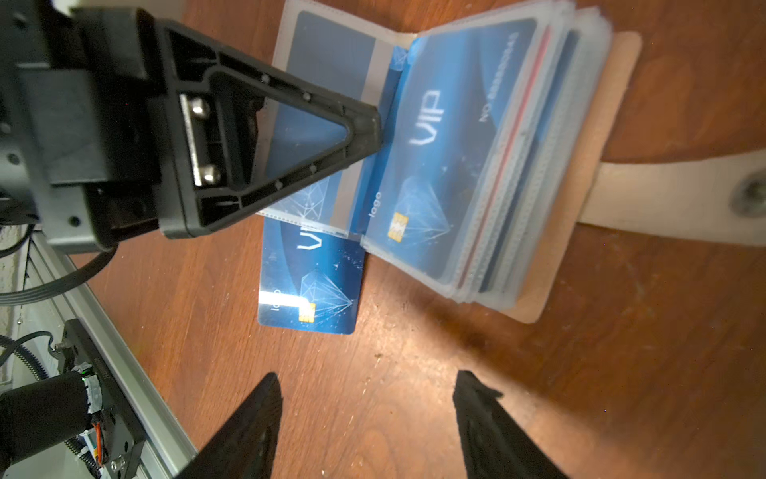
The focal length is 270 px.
- If a divider is placed between the loose card seen at (311, 290) and the snap strap seen at (684, 198), on which side of it in the image does the snap strap seen at (684, 198) end up, right or left?
- Right.
- If someone behind the camera can't find the VIP card seen at (439, 137), should I say check to the left or right of the snap strap seen at (684, 198)?
- Left.
- To carry something from the VIP card seen at (439, 137) over to the loose card seen at (311, 290), which direction in the camera image does the arm travel, left or right?
- Left.
